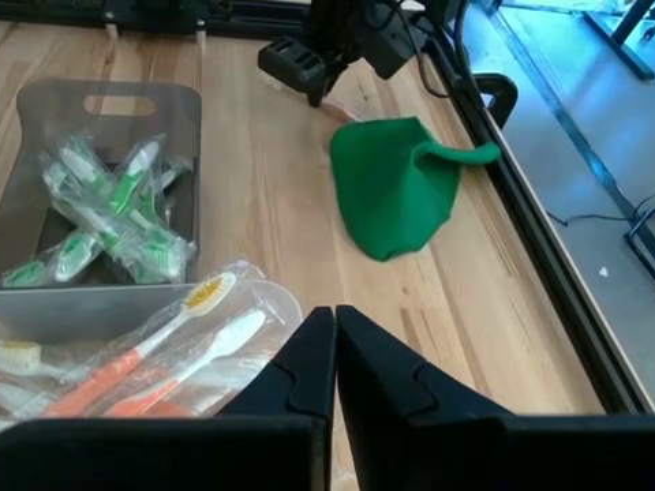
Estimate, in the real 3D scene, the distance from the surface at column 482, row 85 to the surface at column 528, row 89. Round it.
87 inches
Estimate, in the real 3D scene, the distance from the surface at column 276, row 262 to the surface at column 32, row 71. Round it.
14 inches
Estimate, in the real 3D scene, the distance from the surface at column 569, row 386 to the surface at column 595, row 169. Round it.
82 inches
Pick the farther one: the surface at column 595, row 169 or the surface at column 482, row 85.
the surface at column 595, row 169
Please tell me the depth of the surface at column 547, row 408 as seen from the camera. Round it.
13 inches
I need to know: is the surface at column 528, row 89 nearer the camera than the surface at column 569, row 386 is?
no
